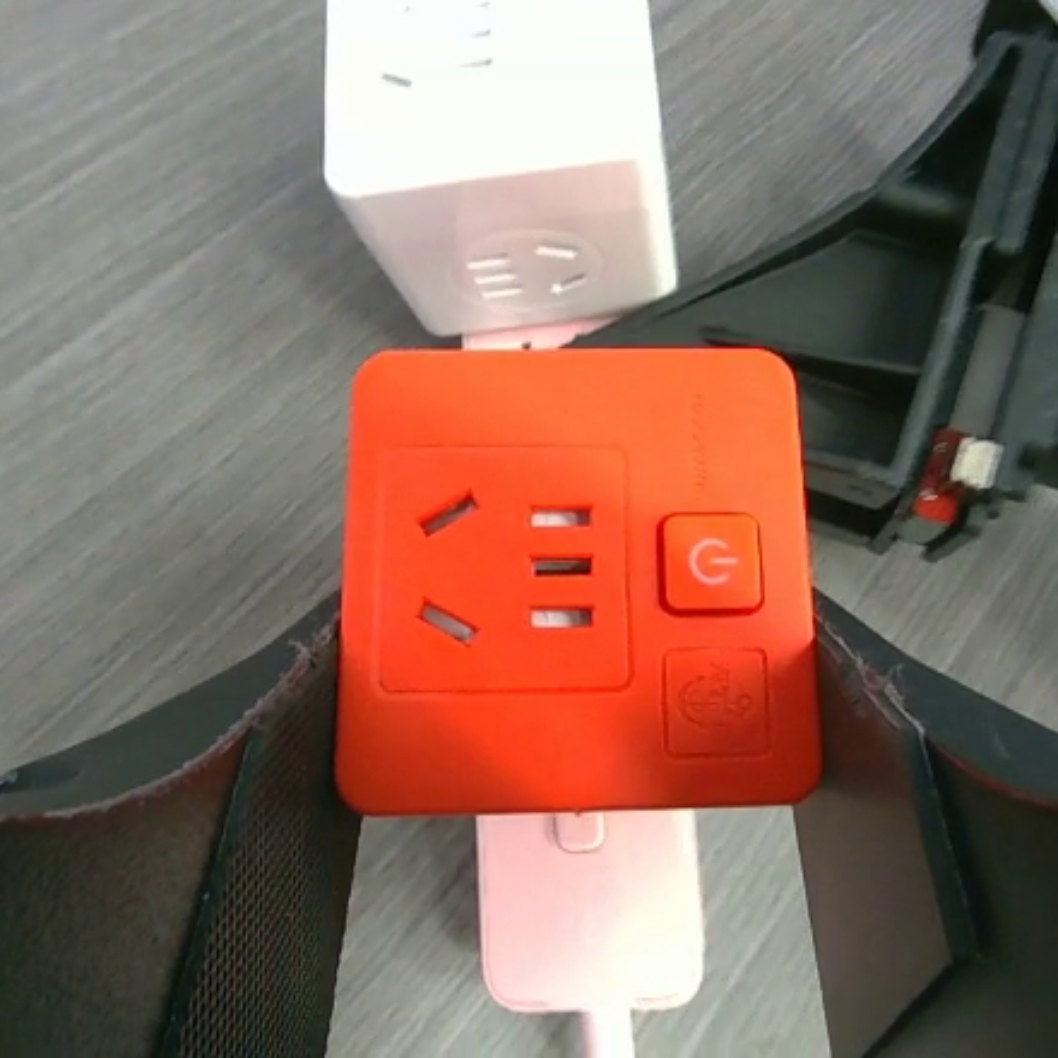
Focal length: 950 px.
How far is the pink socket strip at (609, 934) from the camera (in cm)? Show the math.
Actual size ≈ 4.5 cm
Endpoints: (481, 939), (704, 931)
Size in the image = √((704 − 481)² + (939 − 931)²) = 223 px
Depth = focal length × actual size ÷ size in the image = 950 × 4.5 ÷ 223 = 19.2 cm
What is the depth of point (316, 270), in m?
0.24
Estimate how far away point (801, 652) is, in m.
0.12
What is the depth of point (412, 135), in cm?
16.2
